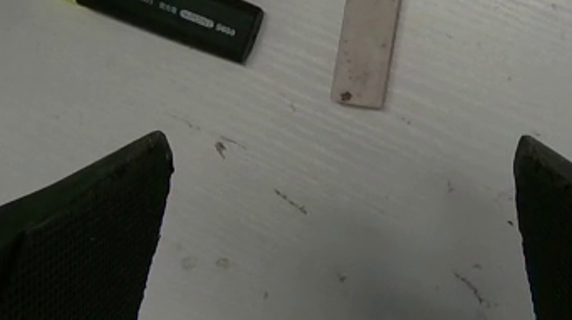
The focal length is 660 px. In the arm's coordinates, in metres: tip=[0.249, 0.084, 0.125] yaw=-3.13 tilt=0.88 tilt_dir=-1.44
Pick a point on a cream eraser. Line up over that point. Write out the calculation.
Cream eraser: pixel (368, 36)
Spot straight below the gripper: (392, 113)
Gap right in the image ≈ -0.008 m
Gap up in the image ≈ 0.030 m
Image right, in the arm's axes = (cos(yaw), sin(yaw)) = (cos(-3.13), sin(-3.13)) = (-1.000, -0.012)
Image up, in the arm's axes = (-sin(yaw), cos(yaw)) = (0.012, -1.000)
Move = gap right · image right + gap up · image up = -0.008 · (-1.000, -0.012) + 0.030 · (0.012, -1.000) = (0.008, -0.030) m
Target = tip + move = (0.249, 0.084) + (0.008, -0.030) = (0.257, 0.054) m
Length of the move = √(0.008² + (-0.030)²) = 0.031 m
Lined up before moving (within 0.02 m)? 0.031 ≥ 0.02, so no
